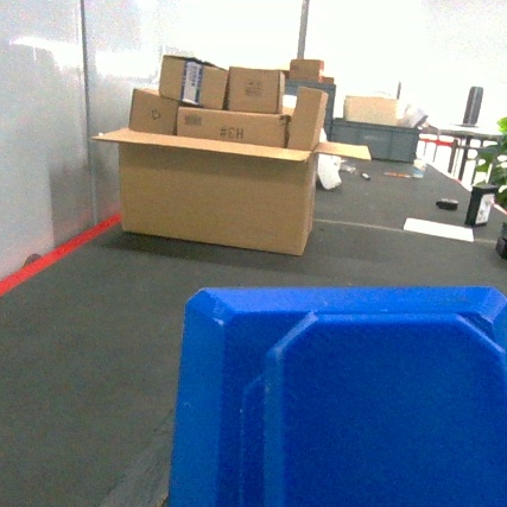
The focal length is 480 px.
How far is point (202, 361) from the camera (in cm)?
6.6
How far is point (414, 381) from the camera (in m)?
0.064
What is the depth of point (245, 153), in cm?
97.5
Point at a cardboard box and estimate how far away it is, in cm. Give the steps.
Position in the image: (190, 81)
Endpoints: (160, 74), (225, 88)
Size in pixels = √((225 - 160)² + (88 - 74)²) = 66 px
Actual size ≈ 15.2 cm
Depth = focal length · actual size / size in pixels = 480 · 15.2 / 66 = 110.5 cm
